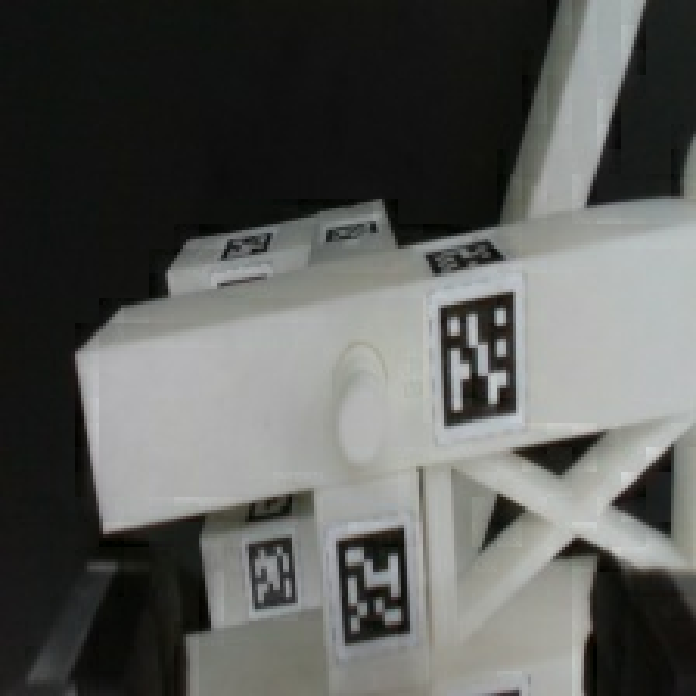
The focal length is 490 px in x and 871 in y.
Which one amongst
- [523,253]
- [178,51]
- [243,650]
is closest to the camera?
[523,253]

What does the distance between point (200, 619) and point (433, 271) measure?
0.188 m

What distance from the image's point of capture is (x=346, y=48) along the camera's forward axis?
0.713 ft

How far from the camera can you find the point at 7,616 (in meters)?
0.263

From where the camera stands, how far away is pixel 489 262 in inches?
5.44

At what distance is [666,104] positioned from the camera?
0.222 metres

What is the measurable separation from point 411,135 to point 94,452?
0.485ft

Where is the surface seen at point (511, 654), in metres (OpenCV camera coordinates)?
(0.050, 0.055, 0.155)

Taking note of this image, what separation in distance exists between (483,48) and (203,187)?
0.131 metres

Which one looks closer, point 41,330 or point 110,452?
point 110,452

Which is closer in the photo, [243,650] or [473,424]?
[473,424]

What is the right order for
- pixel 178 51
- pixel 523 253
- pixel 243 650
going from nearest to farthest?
pixel 523 253, pixel 243 650, pixel 178 51

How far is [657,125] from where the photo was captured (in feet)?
0.732

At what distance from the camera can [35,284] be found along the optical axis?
0.234 metres

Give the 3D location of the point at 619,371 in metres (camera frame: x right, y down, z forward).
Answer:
(0.076, 0.005, 0.140)

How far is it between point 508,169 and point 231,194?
0.127m

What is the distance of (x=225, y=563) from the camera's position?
0.735 ft

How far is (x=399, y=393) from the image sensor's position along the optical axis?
14.0 centimetres

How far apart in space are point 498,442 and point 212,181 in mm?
148

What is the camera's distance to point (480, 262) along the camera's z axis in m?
0.139

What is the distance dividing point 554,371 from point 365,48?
4.78 inches

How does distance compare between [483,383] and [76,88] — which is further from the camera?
[76,88]

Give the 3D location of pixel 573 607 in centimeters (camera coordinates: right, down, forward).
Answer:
(7.4, 5.0, 16.5)
